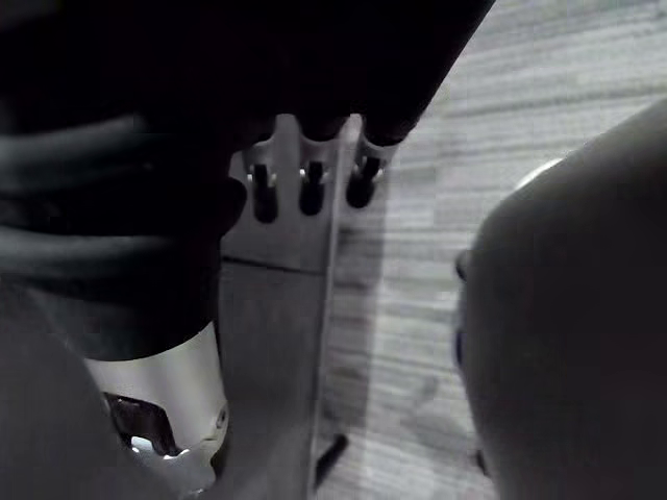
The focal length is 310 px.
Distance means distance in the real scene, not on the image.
how far is it point (387, 298) to point (140, 444)
A rough figure will do.
569 millimetres
please estimate depth for point (504, 88)
A rough figure will do.
543 millimetres
How much more depth does point (336, 422) have than point (140, 444)? A rough figure will do.
568 millimetres
I'm wondering how far point (336, 422) is from point (428, 472). A rough figure will do.
186 millimetres
What's the depth of point (496, 59) in this frame? A rough figure will do.
555 millimetres
From where this photo was taken, how far away is point (428, 472)? A rough figure will do.
543 millimetres
